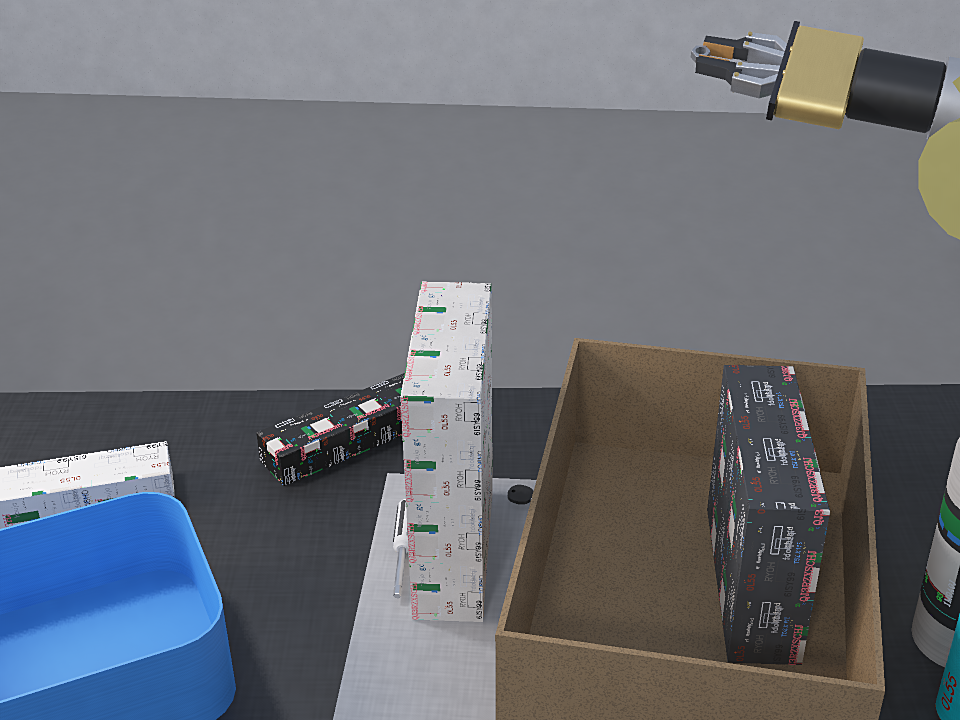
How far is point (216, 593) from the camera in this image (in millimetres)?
994

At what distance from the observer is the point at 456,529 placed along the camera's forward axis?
40.54 inches

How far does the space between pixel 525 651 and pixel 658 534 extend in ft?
0.945

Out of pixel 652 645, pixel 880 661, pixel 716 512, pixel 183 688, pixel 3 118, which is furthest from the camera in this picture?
pixel 3 118

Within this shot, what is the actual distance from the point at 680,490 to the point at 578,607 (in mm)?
182

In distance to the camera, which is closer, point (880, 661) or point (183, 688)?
point (880, 661)

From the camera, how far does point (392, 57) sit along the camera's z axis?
4169 millimetres

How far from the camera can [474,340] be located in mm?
1021

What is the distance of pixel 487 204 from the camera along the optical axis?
3.667m

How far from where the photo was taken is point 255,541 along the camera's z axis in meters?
1.170

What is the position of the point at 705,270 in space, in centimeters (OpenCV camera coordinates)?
(57.3, -22.7, 335.9)

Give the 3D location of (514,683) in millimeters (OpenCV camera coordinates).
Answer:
(24, 228, 934)

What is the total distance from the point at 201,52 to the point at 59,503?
327.7cm

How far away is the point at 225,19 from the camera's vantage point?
4.148 meters

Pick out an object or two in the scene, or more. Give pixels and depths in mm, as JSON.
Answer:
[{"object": "key", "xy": [520, 494], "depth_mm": 1214}, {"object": "screwdriver", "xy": [400, 545], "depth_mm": 1143}]

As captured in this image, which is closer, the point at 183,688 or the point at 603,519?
the point at 183,688

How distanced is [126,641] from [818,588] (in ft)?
1.877

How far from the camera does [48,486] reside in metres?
1.173
